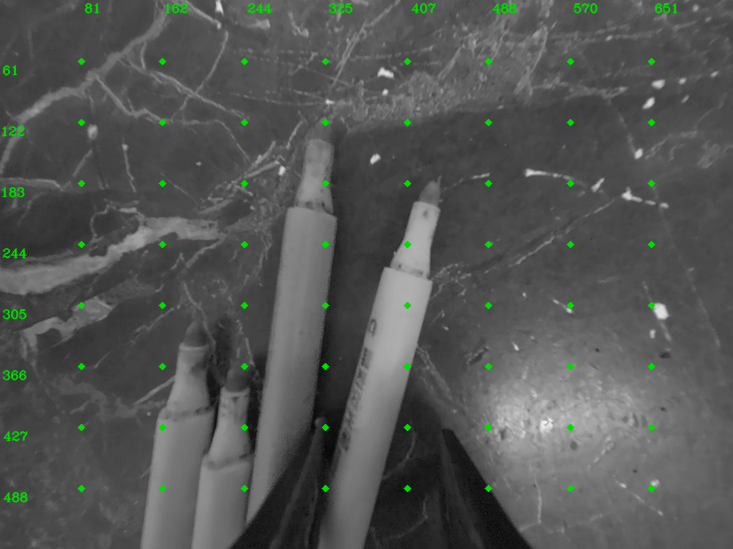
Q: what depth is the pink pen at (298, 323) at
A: The pink pen at (298, 323) sits about 8.9 centimetres away.
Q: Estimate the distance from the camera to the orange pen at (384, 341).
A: Roughly 8.6 centimetres from the viewpoint.
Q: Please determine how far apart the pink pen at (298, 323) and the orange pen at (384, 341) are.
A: Roughly 2.5 centimetres.
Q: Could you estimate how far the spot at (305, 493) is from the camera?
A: Roughly 7.5 centimetres.
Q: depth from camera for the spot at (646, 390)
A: The depth is 9.0 centimetres.
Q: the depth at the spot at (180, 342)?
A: Depth: 10.7 centimetres.
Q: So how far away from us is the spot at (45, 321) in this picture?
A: About 11.3 centimetres.
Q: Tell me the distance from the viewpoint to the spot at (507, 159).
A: Around 9.4 centimetres.
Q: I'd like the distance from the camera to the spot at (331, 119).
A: About 10.1 centimetres from the camera.
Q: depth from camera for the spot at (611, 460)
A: It's about 9.1 centimetres away.
